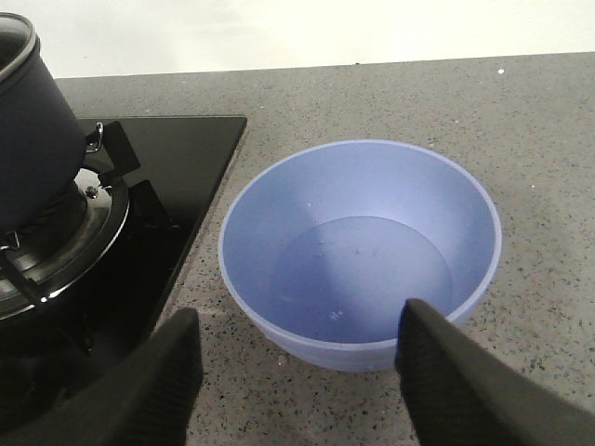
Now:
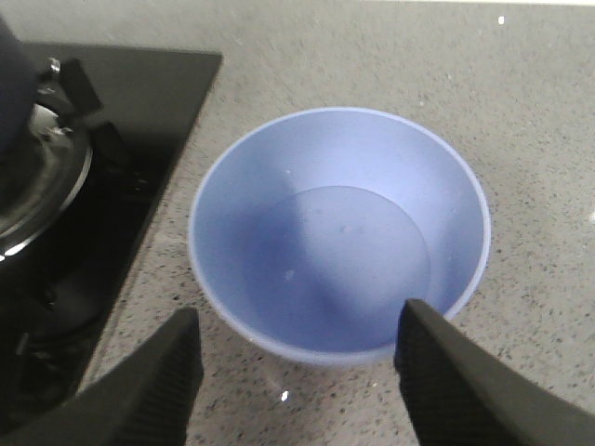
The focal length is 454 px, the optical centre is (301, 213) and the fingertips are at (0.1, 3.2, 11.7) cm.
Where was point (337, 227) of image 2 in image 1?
[359, 253]
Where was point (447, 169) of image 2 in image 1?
[456, 185]
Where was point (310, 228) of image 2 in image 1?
[332, 255]
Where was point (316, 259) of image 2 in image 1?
[340, 284]
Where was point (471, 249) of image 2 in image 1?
[486, 258]
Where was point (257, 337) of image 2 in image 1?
[284, 336]
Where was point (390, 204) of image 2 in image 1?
[407, 229]
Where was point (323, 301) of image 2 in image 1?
[349, 321]
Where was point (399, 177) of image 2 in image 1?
[414, 201]
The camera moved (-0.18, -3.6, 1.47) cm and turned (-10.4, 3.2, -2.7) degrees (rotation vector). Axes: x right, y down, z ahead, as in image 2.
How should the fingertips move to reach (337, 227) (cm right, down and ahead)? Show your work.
Match in image 1: (359, 253)
Lens distortion: small
Without the rotation = (359, 253) rotated by (10.4, -3.2, 2.7) degrees = (333, 172)
Parallax in y = 172 - 227 = -55 px
Pixels from centre = 172 - 213 = -41 px
Depth = (focal length * move down - pixels from centre * move ahead) / parallax = (454 * (-3.6) - (-41) * 1.47) / (-55) = (-1634.4 - (-60.27)) / (-55) = -1574.13 / (-55) = 28.6 cm
Right of the camera = (x - centre x) * depth / focal length = (337 - 301) * 28.6 / 454 = 2.3 cm
Down from the camera = (y - centre y) * depth / focal length = (227 - 213) * 28.6 / 454 = 0.9 cm
Offset = (right, down, depth) - fingertips = (2.3, 0.9, 28.6) - (0.1, 3.2, 11.7) = (2.2, -2.3, 16.9) cm
Would the fingertips close on that exact spot? no
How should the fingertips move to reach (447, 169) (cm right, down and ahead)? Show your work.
Match in image 1: (456, 185)
Lens distortion: small
Without the rotation = (456, 185) rotated by (10.4, -3.2, 2.7) degrees = (435, 109)
Parallax in y = 109 - 169 = -60 px
Pixels from centre = 109 - 213 = -104 px
Depth = (focal length * move down - pixels from centre * move ahead) / parallax = (454 * (-3.6) - (-104) * 1.47) / (-60) = (-1634.4 - (-152.88)) / (-60) = -1481.52 / (-60) = 24.7 cm
Right of the camera = (x - centre x) * depth / focal length = (447 - 301) * 24.7 / 454 = 7.9 cm
Down from the camera = (y - centre y) * depth / focal length = (169 - 213) * 24.7 / 454 = -2.4 cm
Offset = (right, down, depth) - fingertips = (7.9, -2.4, 24.7) - (0.1, 3.2, 11.7) = (7.8, -5.6, 13.0) cm
Would the fingertips close on that exact spot? no
